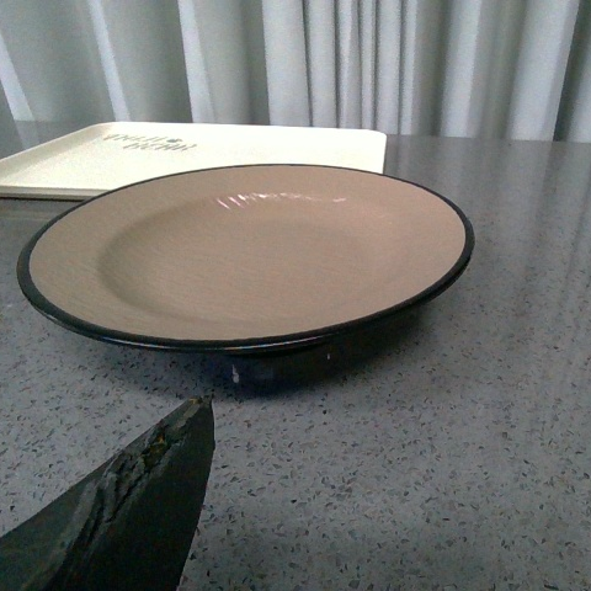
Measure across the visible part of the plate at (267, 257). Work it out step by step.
Physical size ~ 19.9 cm
Edges: (20, 259), (468, 259)
Size in the image = 468 - 20 = 448 px
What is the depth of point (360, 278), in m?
0.263
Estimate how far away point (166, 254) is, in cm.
28.0
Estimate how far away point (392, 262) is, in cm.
26.6
